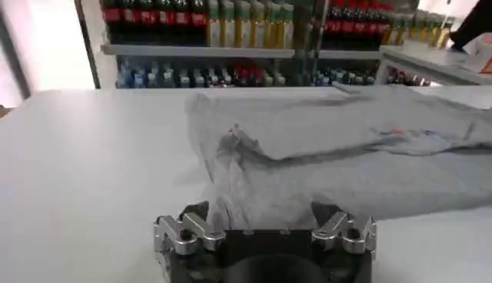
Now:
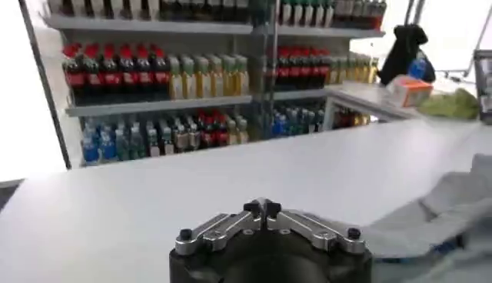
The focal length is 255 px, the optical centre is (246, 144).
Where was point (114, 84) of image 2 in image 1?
[150, 23]
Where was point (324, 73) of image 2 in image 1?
[382, 32]
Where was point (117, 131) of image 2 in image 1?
[150, 75]
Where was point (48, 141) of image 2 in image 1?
[89, 82]
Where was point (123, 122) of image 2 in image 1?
[157, 67]
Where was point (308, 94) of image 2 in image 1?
[360, 55]
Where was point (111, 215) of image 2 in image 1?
[112, 134]
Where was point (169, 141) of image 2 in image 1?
hidden
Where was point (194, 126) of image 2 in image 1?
[229, 78]
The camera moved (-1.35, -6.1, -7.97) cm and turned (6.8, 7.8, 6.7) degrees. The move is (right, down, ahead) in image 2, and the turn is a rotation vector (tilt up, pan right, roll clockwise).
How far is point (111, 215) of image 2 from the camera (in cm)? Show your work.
In image 1: (112, 134)
Lens distortion: small
With the camera's turn undone = (112, 134) rotated by (-6.8, -7.8, -6.7) degrees = (65, 184)
Shift in x = 65 - 111 = -46 px
Pixels from centre = 65 - 246 = -181 px
Depth = (focal length * move right - pixels from centre * move ahead) / shift = (255 * (-1.35) - (-181) * (-7.97)) / (-46) = (-344.25 - 1442.57) / (-46) = -1786.82 / (-46) = 38.8 cm
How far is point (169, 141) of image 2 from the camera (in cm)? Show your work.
In image 1: hidden, so can't triangulate
Estimated depth ≈ 132.8 cm
